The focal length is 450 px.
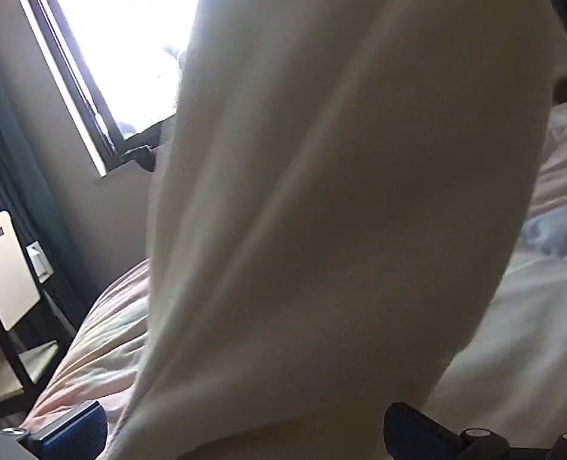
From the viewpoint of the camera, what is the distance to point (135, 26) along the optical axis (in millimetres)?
1779

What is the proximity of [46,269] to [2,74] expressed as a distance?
3.142ft

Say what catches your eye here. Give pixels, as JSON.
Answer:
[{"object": "garment", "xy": [333, 183]}]

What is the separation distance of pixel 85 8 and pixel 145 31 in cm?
33.9

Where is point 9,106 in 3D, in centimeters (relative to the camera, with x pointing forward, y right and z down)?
(166.9, -119.8, -60.5)

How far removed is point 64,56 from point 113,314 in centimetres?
163.2

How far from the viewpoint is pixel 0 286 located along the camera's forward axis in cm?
123.7

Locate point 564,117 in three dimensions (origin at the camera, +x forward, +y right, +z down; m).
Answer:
(0.728, 0.550, -0.241)

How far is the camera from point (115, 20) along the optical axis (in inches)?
69.60

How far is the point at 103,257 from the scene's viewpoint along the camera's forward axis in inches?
75.61

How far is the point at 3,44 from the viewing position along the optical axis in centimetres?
165.1

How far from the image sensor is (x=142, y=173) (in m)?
1.837

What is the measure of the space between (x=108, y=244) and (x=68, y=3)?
1195 mm

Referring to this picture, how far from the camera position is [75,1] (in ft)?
5.677

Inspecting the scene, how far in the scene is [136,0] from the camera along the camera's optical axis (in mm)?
1739
